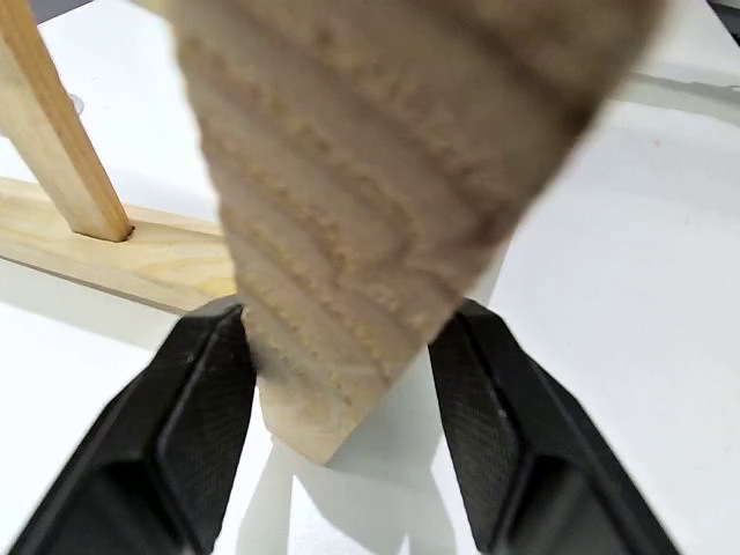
- the spot at pixel (401, 511)/the spot at pixel (102, 413) closer to camera: the spot at pixel (102, 413)
- the spot at pixel (17, 224)–the crossbar seen at (117, 248) distance: 6 cm
- distance camera to the crossbar seen at (117, 248): 15 cm
